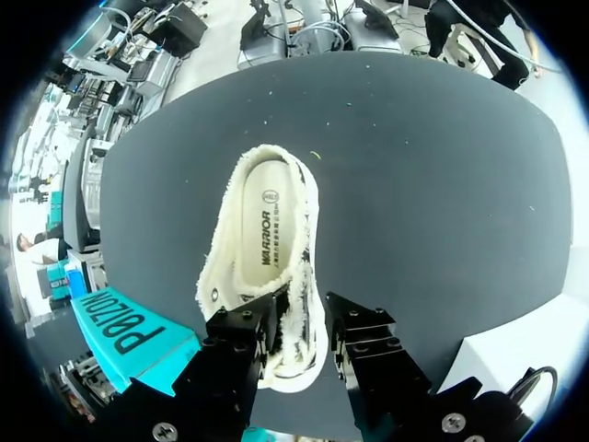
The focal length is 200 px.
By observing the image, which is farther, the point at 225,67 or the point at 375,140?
the point at 225,67

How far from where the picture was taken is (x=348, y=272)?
0.189m

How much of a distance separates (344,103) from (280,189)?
12.5 cm

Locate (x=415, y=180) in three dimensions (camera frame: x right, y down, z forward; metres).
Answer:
(0.116, -0.046, 0.167)

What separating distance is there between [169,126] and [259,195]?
9.59 inches

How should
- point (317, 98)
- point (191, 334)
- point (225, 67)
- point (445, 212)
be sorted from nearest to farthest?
point (445, 212), point (317, 98), point (191, 334), point (225, 67)

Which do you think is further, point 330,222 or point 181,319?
point 181,319

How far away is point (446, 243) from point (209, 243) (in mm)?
275

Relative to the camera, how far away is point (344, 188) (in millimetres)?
184

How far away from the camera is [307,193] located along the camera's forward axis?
0.443 feet

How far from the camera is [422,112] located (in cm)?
15.7

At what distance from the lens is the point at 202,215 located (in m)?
0.224

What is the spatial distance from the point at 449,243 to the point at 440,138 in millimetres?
114

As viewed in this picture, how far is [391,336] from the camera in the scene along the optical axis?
6.9cm

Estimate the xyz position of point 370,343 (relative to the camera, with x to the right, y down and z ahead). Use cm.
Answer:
(3.0, 5.0, 6.8)

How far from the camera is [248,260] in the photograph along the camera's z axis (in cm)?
14.3

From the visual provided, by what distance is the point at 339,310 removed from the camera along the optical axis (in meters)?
0.090

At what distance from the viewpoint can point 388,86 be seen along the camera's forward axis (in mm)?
163

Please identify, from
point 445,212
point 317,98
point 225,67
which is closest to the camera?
point 445,212

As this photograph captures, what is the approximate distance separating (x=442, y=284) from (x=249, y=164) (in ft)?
0.760

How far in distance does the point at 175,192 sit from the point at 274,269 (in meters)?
0.202

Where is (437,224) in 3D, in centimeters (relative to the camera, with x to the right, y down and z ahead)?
(14.2, -0.2, 16.4)

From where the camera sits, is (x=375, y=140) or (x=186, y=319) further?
(x=186, y=319)
